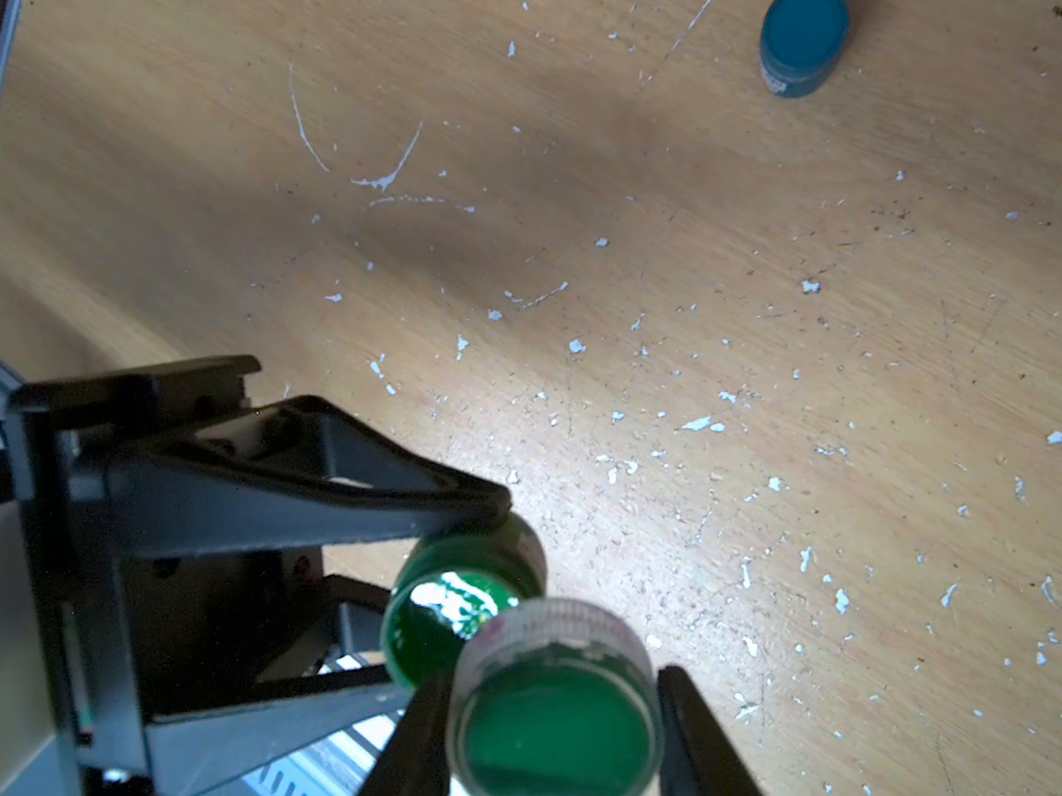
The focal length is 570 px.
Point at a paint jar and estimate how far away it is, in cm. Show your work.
Pixel: (555, 743)
Opposite edges: (449, 714), (660, 714)
Size in pixels = 660 - 449 = 211 px
Real size ≈ 2.9 cm
Depth = focal length × real size / size in pixels = 570 × 2.9 / 211 = 7.8 cm
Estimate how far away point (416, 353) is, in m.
0.34
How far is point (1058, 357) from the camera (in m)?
0.24
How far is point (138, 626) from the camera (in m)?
0.13
